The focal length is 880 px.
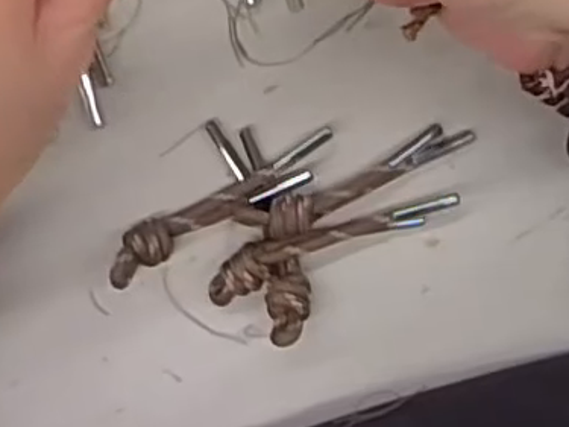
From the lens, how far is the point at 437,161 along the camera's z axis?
325mm

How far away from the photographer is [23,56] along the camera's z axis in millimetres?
222

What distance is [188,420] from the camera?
0.330 meters

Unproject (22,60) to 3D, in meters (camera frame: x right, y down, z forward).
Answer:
(-0.065, -0.038, 0.222)

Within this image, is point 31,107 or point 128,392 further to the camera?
point 128,392

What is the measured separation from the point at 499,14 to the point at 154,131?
0.453ft

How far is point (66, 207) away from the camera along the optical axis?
328mm

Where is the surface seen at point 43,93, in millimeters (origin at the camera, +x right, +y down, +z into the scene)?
(-63, -31, 234)

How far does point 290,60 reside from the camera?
0.326m

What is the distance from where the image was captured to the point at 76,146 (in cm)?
32.7

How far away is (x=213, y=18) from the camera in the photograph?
325 mm

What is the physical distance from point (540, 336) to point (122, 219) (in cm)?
16.2

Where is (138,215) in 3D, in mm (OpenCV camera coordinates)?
(-54, 1, 330)

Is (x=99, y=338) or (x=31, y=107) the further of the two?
(x=99, y=338)

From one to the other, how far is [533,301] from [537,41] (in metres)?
0.107

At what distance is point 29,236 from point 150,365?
0.065 meters

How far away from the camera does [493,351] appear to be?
0.324 metres

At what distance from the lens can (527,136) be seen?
0.327 meters

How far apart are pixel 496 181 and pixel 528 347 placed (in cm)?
6.3

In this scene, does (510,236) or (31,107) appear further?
(510,236)
